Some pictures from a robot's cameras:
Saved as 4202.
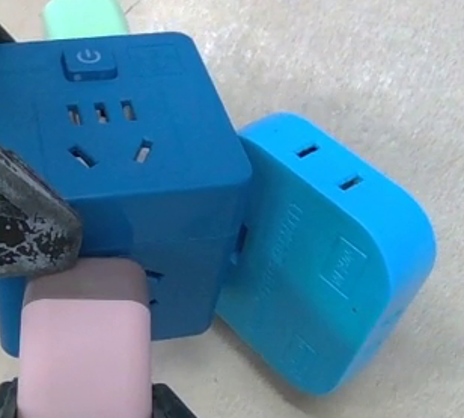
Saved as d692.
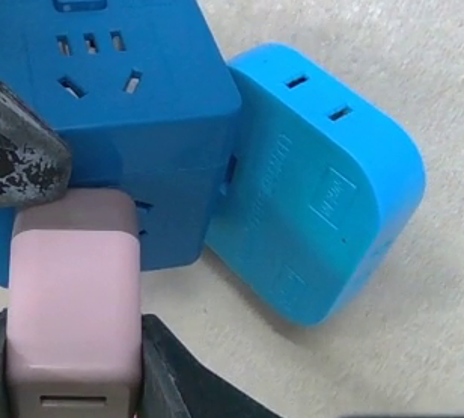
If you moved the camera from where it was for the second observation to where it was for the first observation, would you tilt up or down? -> up
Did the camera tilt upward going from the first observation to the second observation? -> no
